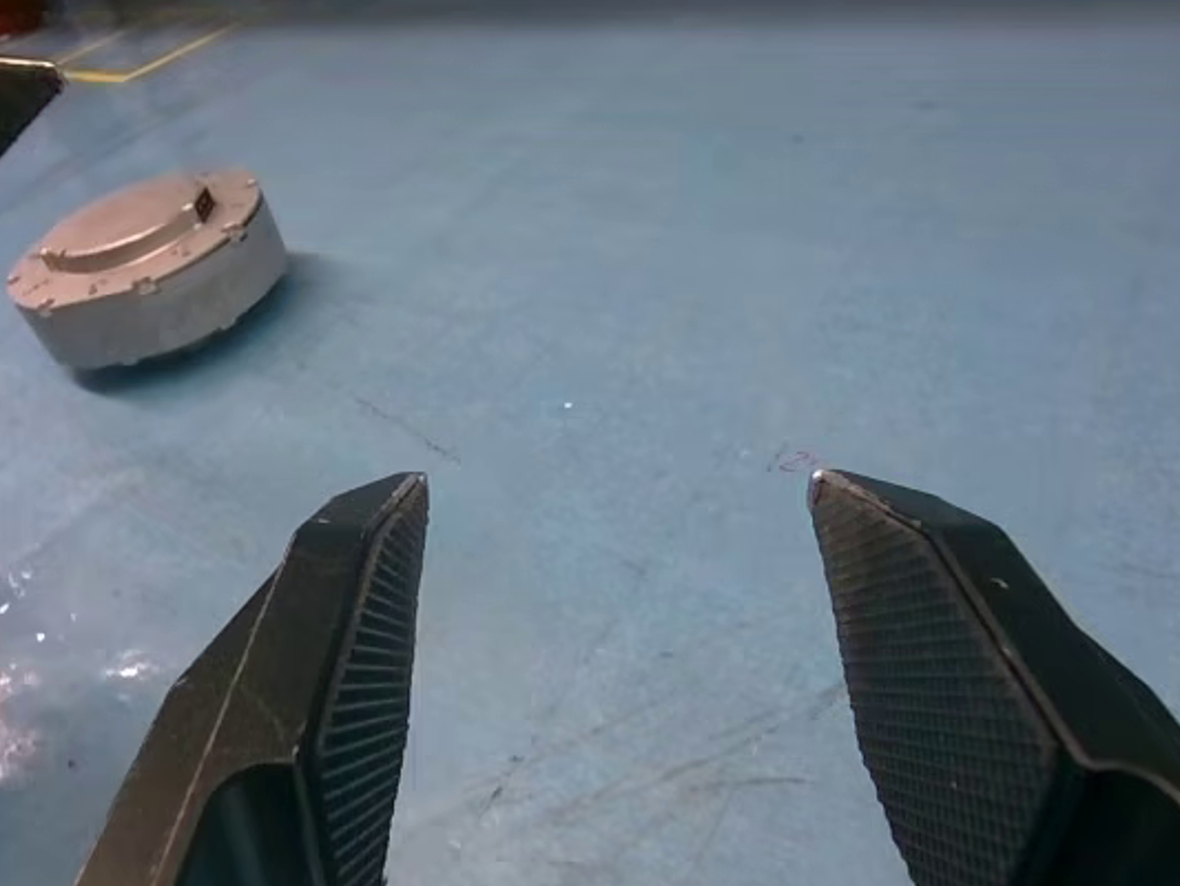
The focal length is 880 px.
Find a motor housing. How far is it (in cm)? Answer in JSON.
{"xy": [149, 271], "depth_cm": 29.7}
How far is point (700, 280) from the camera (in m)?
0.291
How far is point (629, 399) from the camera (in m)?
0.251
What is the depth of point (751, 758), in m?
0.164
